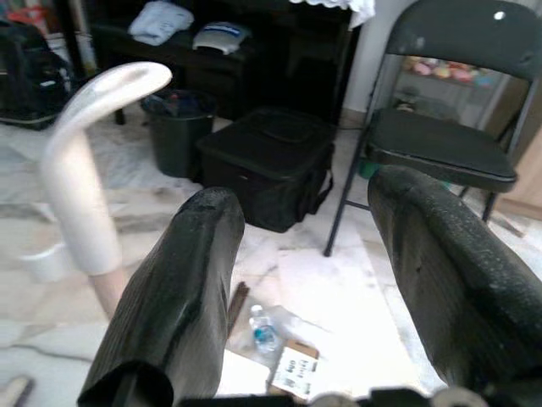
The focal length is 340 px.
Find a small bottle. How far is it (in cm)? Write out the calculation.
Position in the image: (266, 339)
Opposite edges: (255, 306), (270, 352)
Apparent size = sqrt((270 - 255)^2 + (352 - 306)^2) = 48 px
True size: about 12.0 cm
Depth = focal length * true size / apparent size = 340 * 12.0 / 48 = 85.0 cm
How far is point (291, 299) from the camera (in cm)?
93.2
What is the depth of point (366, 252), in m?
1.11
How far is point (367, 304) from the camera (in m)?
0.95
